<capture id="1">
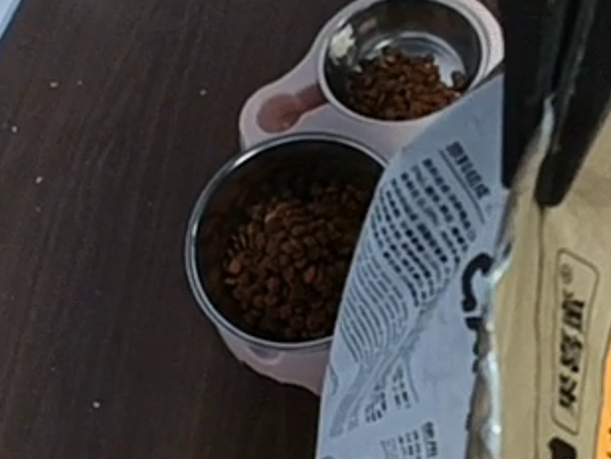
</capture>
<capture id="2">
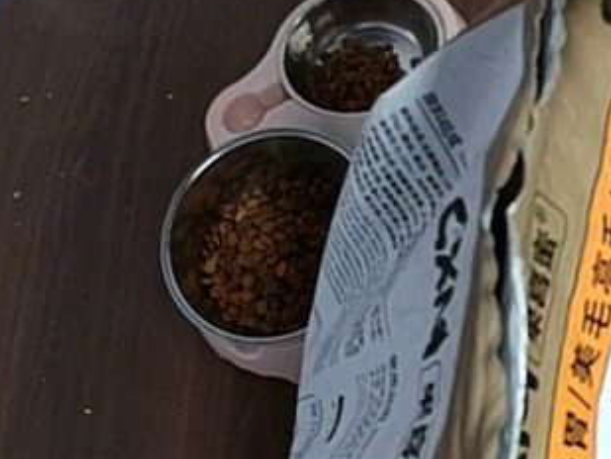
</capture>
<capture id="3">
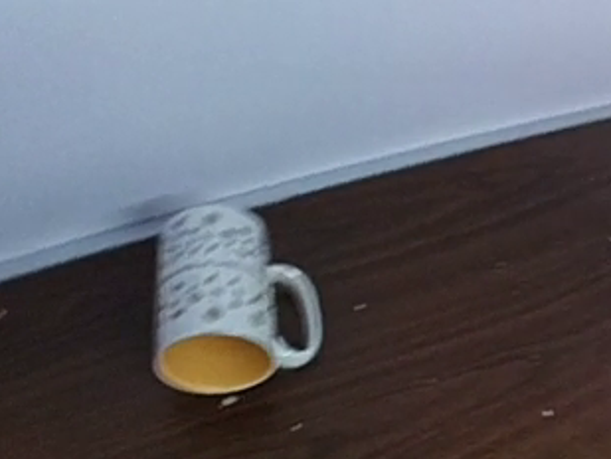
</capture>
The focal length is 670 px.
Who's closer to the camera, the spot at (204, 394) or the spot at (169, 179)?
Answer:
The spot at (204, 394) is nearer the lens.
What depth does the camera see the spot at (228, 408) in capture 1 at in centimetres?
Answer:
About 42.4 cm.
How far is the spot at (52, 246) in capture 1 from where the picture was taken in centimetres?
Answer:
53.9 cm from the camera.
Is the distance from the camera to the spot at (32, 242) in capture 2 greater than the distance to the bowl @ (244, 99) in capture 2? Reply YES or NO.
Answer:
YES
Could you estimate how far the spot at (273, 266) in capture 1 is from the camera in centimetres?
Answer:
39.0 cm, roughly.
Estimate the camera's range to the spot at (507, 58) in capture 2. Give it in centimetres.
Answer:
Close to 17.5 cm.
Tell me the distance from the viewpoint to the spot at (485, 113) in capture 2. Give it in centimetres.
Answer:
The camera is 17.6 cm from the spot at (485, 113) in capture 2.
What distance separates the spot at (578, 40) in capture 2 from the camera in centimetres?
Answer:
16.2 cm.
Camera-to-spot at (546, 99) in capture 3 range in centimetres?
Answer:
The depth is 74.1 cm.
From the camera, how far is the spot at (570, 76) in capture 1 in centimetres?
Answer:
I'd say 11.9 cm.
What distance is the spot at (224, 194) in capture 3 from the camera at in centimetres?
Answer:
The camera is 63.9 cm from the spot at (224, 194) in capture 3.
